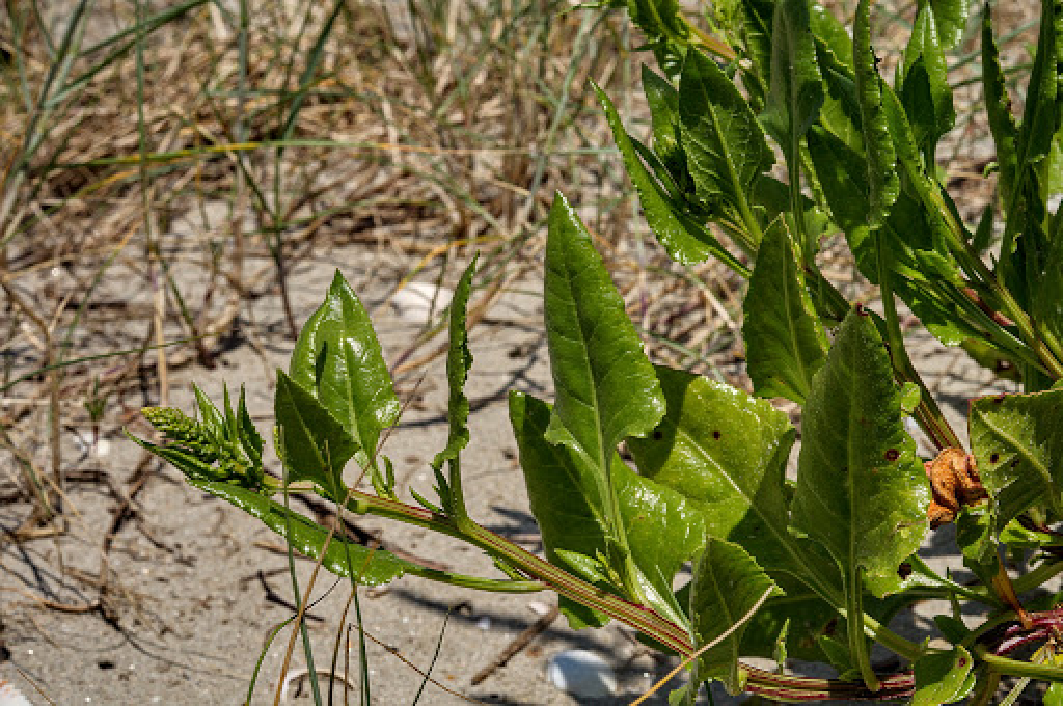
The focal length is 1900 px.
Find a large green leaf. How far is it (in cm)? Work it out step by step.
Pixel: (858, 472)
Edges: (850, 314), (870, 688)
Size in pixels = √((870 - 850)² + (688 - 314)²) = 375 px
Real size ≈ 9.4 cm
Depth = focal length · real size / size in pixels = 1900 · 9.4 / 375 = 47.6 cm
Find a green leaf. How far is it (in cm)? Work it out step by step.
Pixel: (594, 356)
Edges: (561, 198), (619, 538)
Size in pixels = √((619 - 561)² + (538 - 198)²) = 345 px
Real size ≈ 9.2 cm
Depth = focal length · real size / size in pixels = 1900 · 9.2 / 345 = 50.7 cm
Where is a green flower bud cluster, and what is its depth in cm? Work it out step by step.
Pixel: (183, 432)
Edges: (144, 408), (219, 455)
Size in pixels = √((219 - 144)² + (455 - 408)²) = 89 px
Real size ≈ 2.2 cm
Depth = focal length · real size / size in pixels = 1900 · 2.2 / 89 = 47.0 cm
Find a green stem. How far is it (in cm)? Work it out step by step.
Pixel: (530, 565)
Edges: (356, 491), (692, 648)
Size in pixels = √((692 - 356)² + (648 - 491)²) = 371 px
Real size ≈ 9.7 cm
Depth = focal length · real size / size in pixels = 1900 · 9.7 / 371 = 49.7 cm
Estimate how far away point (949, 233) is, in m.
0.535
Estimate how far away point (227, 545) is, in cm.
75.0
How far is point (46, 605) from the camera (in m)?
0.703
